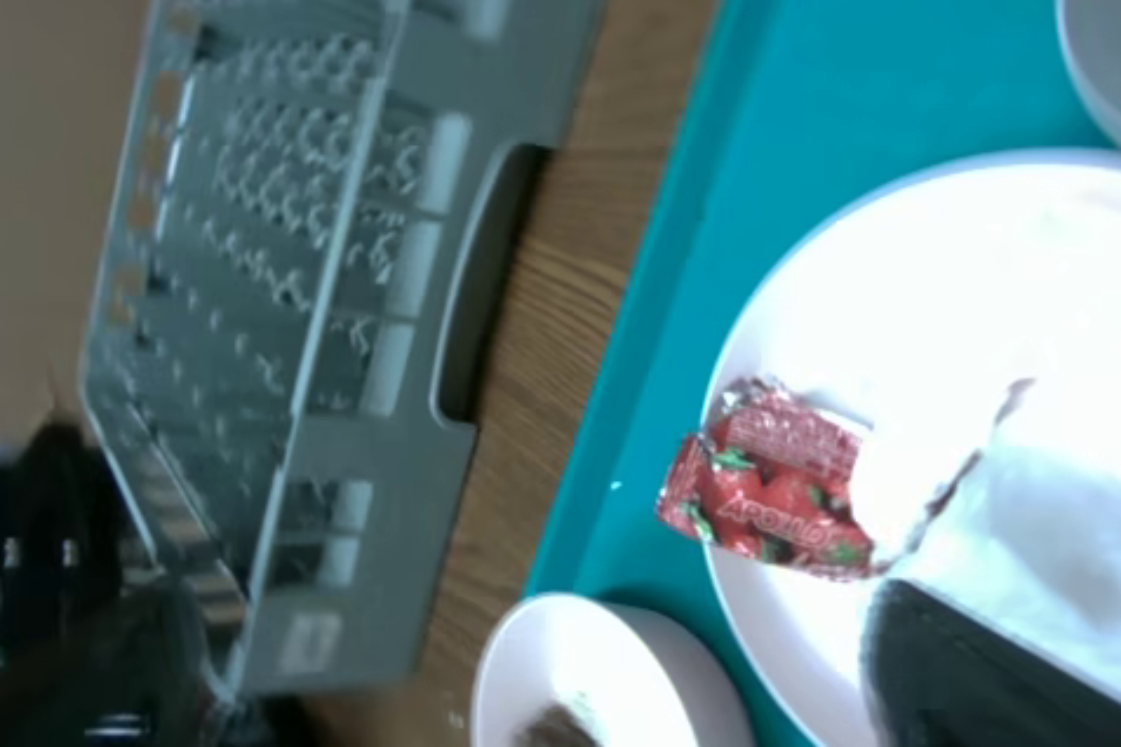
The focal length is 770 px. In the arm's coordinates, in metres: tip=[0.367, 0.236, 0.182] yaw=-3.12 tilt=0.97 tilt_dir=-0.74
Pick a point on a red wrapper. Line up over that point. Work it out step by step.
Red wrapper: pixel (757, 480)
Spot straight below the gripper: (997, 538)
Error right in the picture ≈ -0.060 m
Error up in the picture ≈ 0.016 m
Picture right, in the arm's axes = (cos(yaw), sin(yaw)) = (cos(-3.12), sin(-3.12)) = (-1.000, -0.022)
Picture up, in the arm's axes = (-sin(yaw), cos(yaw)) = (0.022, -1.000)
Move = error right × picture right + error up × picture up = -0.060 × (-1.000, -0.022) + 0.016 × (0.022, -1.000) = (0.060, -0.015) m
Target = tip + move = (0.367, 0.236) + (0.060, -0.015) = (0.427, 0.221) m
Length of the move = √(0.060² + (-0.015)²) = 0.062 m
Lined up to begin with (within 0.02 m)? 0.062 ≥ 0.02, so no
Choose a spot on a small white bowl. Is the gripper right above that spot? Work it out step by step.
Small white bowl: pixel (600, 658)
Spot straight below the gripper: (997, 538)
Error right in the picture ≈ -0.144 m
Error up in the picture ≈ -0.055 m
Picture right, in the arm's axes = (cos(yaw), sin(yaw)) = (cos(-3.12), sin(-3.12)) = (-1.000, -0.022)
Picture up, in the arm's axes = (-sin(yaw), cos(yaw)) = (0.022, -1.000)
Move = error right × picture right + error up × picture up = -0.144 × (-1.000, -0.022) + (-0.055) × (0.022, -1.000) = (0.143, 0.058) m
Target = tip + move = (0.367, 0.236) + (0.143, 0.058) = (0.510, 0.294) m
Length of the move = √(0.143² + 0.058²) = 0.154 m
Lined up (within 0.02 m)? 0.154 ≥ 0.02, so no
